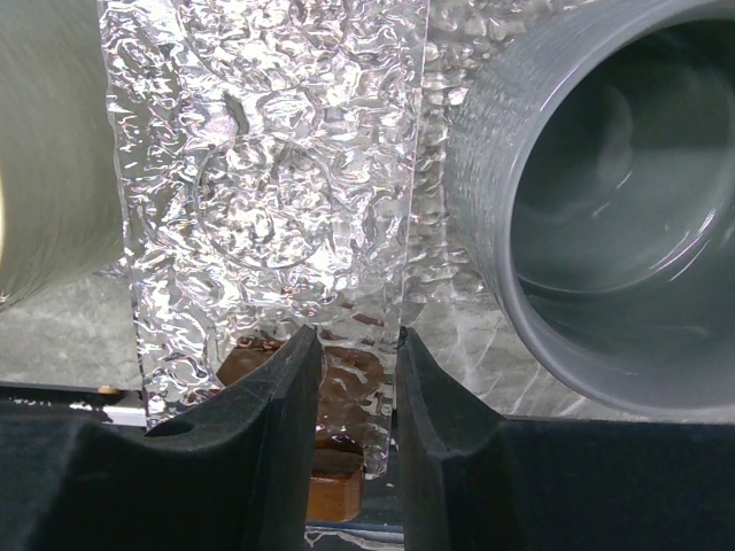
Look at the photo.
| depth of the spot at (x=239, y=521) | 6.2 centimetres |
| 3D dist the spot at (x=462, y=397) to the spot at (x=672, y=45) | 13.9 centimetres |
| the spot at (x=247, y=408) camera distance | 8.5 centimetres |
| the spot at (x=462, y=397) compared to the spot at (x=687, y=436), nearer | the spot at (x=687, y=436) |
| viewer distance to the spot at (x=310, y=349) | 12.3 centimetres |
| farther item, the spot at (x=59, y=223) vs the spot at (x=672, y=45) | the spot at (x=672, y=45) |
